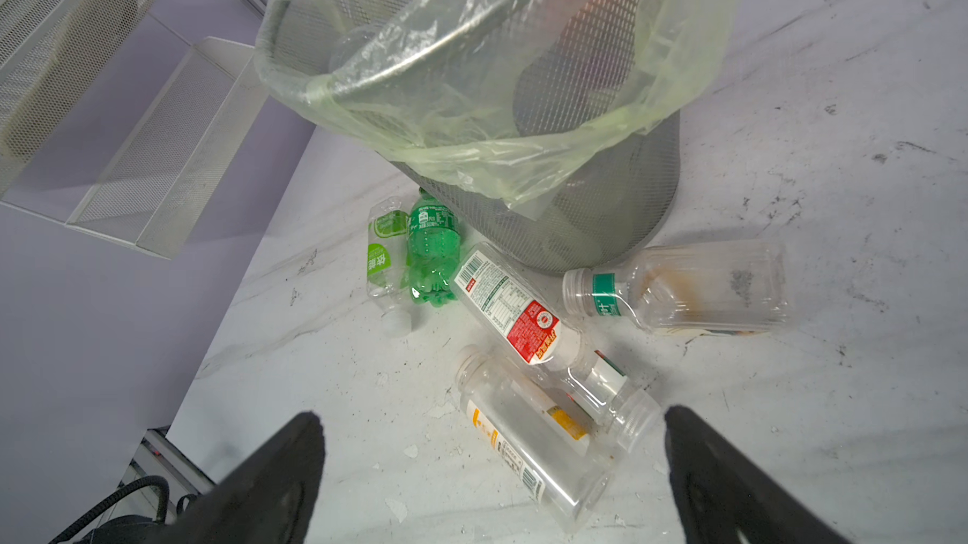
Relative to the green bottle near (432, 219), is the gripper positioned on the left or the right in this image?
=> Right
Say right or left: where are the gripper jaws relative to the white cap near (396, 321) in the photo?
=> Right
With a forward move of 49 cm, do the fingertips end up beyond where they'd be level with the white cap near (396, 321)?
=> Yes
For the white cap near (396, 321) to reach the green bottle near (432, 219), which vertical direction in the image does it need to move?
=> Up
